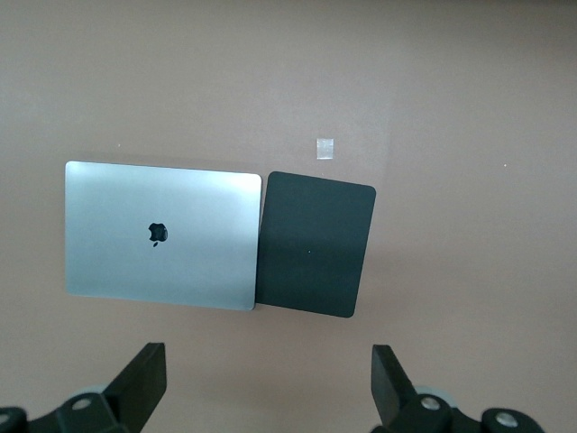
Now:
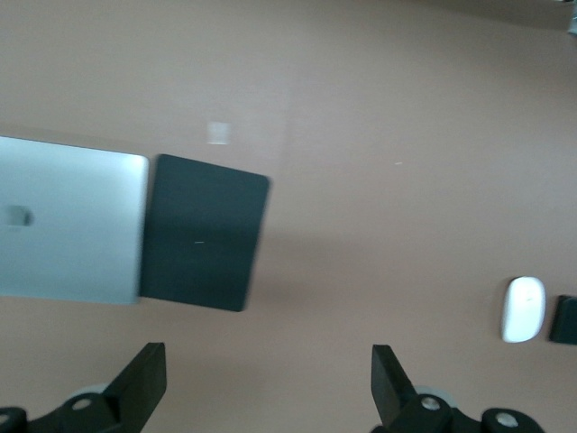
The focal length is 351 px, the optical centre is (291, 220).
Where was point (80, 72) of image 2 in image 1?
[204, 105]
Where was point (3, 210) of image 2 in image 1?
[145, 228]
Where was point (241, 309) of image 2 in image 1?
[350, 315]
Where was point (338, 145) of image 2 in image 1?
[441, 152]
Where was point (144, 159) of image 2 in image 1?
[258, 177]
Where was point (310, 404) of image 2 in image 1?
hidden
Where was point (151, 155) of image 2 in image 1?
[265, 173]
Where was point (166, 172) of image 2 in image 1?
[279, 188]
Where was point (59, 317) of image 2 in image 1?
[189, 321]
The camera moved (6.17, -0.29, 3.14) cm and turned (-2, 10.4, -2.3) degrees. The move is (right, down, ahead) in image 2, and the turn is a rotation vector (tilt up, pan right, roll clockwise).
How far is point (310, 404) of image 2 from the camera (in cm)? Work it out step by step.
Match in image 1: hidden, so can't triangulate
Estimated depth ≈ 56.6 cm
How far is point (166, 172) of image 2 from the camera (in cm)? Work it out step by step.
Match in image 1: (279, 188)
Lens distortion: small
With the camera's turn undone = (279, 188) rotated by (2, -10.4, 2.3) degrees = (216, 173)
Parallax in x = 216 − 166 = 50 px
Pixels from centre = 216 − 291 = -75 px
Depth = (focal length × move right − pixels from centre × move ahead) ÷ parallax = (351 × 6.17 − (-75) × 3.14) ÷ 50 = (2165.67 − (-235.5)) ÷ 50 = 2401.17 ÷ 50 = 48.0 cm
